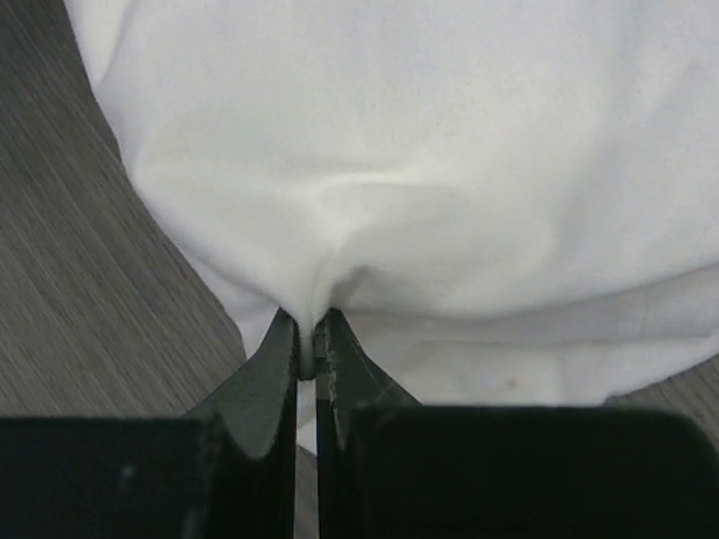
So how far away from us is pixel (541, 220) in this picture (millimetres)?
141
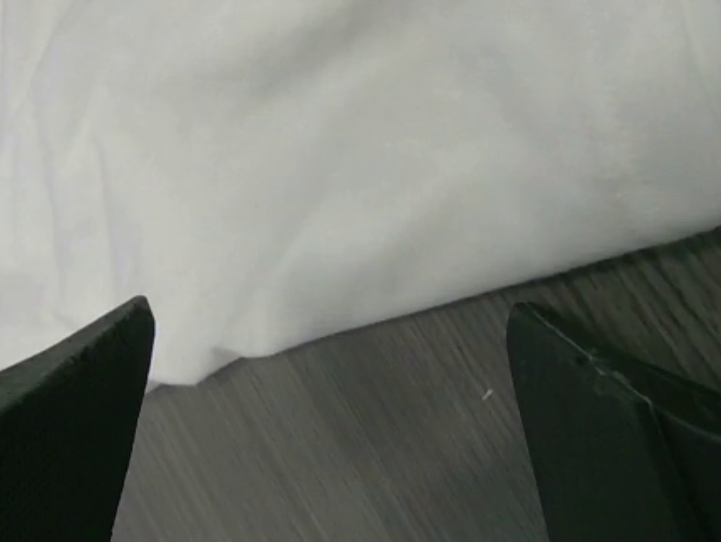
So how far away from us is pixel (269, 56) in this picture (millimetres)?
163
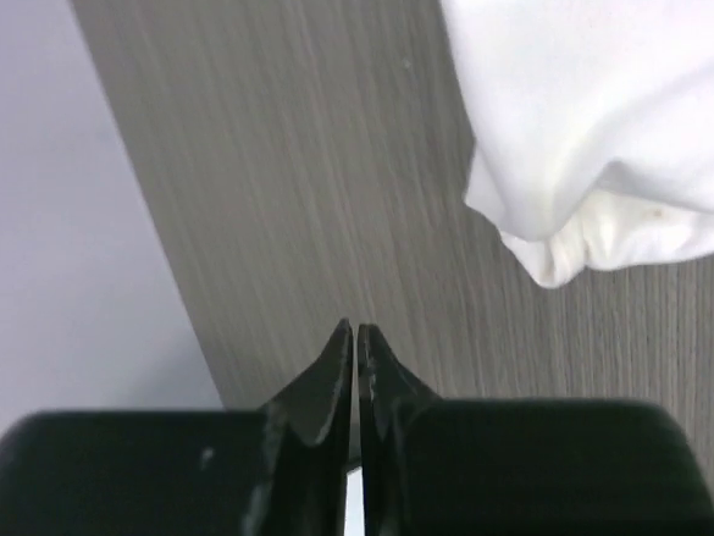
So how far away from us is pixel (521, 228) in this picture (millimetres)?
150
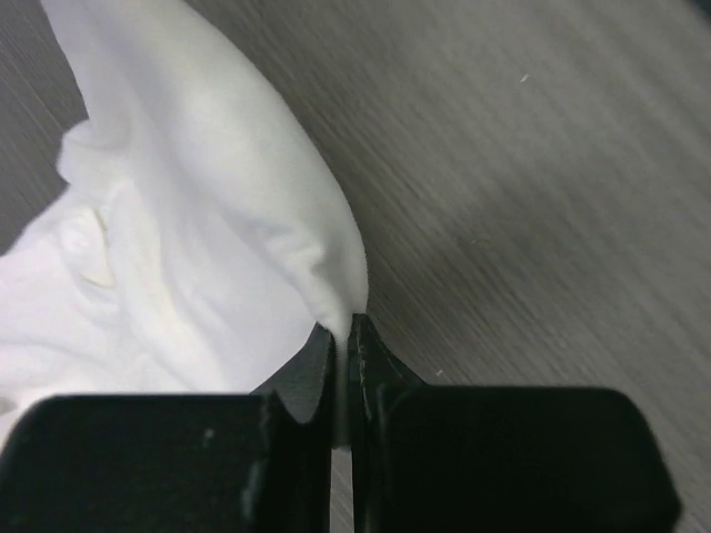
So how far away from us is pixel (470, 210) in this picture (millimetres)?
203
